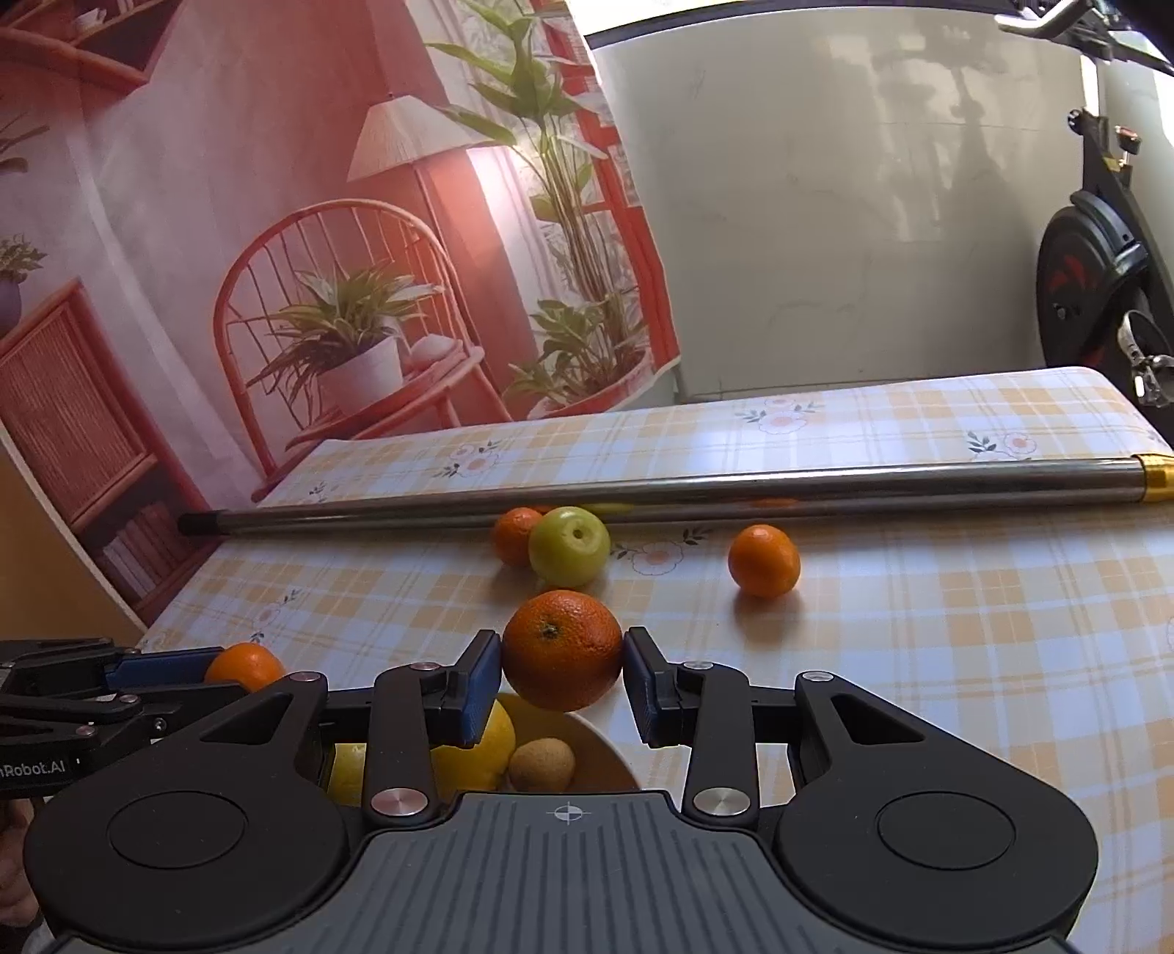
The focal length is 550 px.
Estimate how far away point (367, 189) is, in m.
0.706
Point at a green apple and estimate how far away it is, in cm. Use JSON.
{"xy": [569, 541], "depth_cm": 30.5}
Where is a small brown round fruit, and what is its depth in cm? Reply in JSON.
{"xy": [544, 763], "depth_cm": 20.9}
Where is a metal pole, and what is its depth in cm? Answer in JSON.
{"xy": [475, 511], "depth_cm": 39.4}
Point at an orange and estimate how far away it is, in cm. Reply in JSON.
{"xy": [564, 641], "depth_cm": 12.6}
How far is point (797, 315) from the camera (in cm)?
122.9
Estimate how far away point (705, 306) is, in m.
1.290
